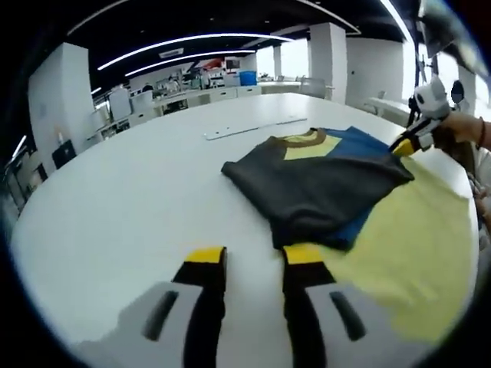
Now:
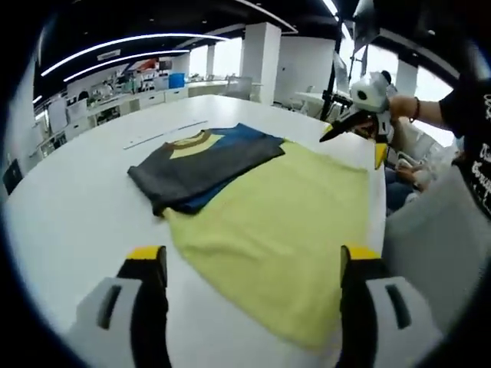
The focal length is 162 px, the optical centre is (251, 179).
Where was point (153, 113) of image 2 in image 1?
[234, 105]
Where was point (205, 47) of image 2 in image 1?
[271, 47]
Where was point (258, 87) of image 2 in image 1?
[330, 90]
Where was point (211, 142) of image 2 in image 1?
[330, 144]
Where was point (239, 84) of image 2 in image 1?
[311, 86]
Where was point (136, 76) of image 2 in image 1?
[202, 73]
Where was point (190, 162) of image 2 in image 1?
[317, 170]
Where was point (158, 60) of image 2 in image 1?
[224, 59]
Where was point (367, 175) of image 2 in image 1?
[467, 204]
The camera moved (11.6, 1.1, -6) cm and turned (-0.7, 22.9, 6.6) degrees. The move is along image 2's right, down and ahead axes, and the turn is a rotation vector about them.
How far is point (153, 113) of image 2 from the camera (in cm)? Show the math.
Same point in image 1: (234, 105)
Lens distortion: too large to triangulate
Depth by eye ≈ 65.4 cm
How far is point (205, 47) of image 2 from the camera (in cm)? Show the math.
Same point in image 1: (271, 47)
Lens distortion: too large to triangulate
Depth by eye ≈ 484.7 cm
